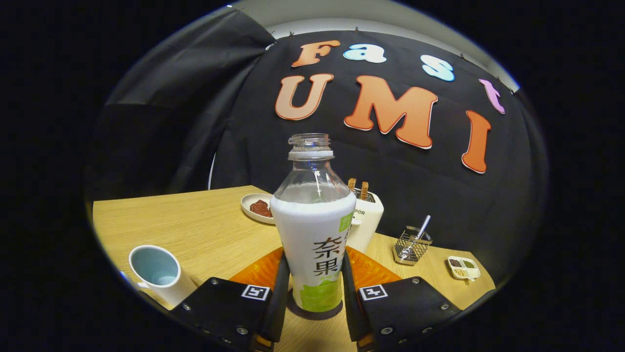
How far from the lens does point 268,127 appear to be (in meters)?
0.693

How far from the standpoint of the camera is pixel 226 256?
0.698ft

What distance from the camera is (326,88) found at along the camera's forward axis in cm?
57.9

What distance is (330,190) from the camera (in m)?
0.088

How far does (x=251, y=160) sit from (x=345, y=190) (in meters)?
0.733

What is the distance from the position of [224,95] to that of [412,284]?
1037mm

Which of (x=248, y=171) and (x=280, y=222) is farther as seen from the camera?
(x=248, y=171)

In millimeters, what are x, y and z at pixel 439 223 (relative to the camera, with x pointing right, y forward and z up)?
(449, 439, -171)

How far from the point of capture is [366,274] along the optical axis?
88 millimetres

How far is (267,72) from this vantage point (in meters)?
0.698

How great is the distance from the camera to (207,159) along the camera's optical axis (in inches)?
29.32

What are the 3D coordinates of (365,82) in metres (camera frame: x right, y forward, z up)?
(0.204, 0.517, 0.471)

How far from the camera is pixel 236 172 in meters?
0.780

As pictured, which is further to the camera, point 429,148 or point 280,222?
point 429,148

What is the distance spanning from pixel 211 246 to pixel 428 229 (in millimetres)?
649

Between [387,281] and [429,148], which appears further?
[429,148]

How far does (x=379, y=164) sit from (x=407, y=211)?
0.713 ft
